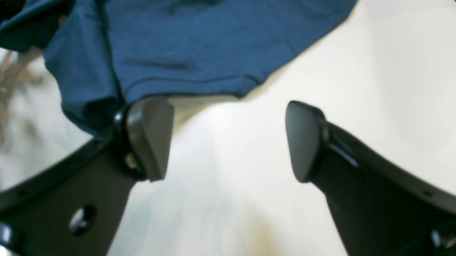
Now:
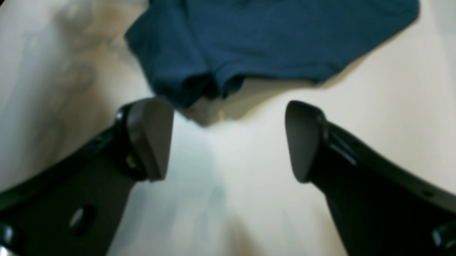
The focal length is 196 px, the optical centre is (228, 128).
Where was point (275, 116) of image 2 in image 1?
[209, 133]
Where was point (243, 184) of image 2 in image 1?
[179, 211]
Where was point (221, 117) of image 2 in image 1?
hidden
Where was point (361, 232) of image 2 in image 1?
on the gripper
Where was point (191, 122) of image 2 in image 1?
hidden
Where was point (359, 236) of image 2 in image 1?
on the gripper
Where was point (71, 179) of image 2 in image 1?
on the gripper
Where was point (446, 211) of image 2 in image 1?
on the gripper
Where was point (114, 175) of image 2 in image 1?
on the gripper
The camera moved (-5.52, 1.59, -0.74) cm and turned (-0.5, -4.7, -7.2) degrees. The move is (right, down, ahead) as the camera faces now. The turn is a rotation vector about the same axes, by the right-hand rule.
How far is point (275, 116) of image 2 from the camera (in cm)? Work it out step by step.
In image 1: (209, 133)
Lens distortion: small
Without the rotation = (209, 133) rotated by (0.5, 4.7, 7.2) degrees = (225, 130)
Shift in x = 225 - 275 = -50 px
Pixels from centre = 225 - 228 = -3 px
Depth = (focal length * move right - pixels from centre * move ahead) / shift = (196 * (-5.52) - (-3) * (-0.74)) / (-50) = (-1081.92 - 2.22) / (-50) = -1084.14 / (-50) = 21.7 cm
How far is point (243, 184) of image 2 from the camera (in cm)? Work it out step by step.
In image 1: (179, 211)
Lens distortion: small
Without the rotation = (179, 211) rotated by (0.5, 4.7, 7.2) degrees = (186, 202)
Shift in x = 186 - 243 = -57 px
Pixels from centre = 186 - 228 = -42 px
Depth = (focal length * move right - pixels from centre * move ahead) / shift = (196 * (-5.52) - (-42) * (-0.74)) / (-57) = (-1081.92 - 31.08) / (-57) = -1113 / (-57) = 19.5 cm
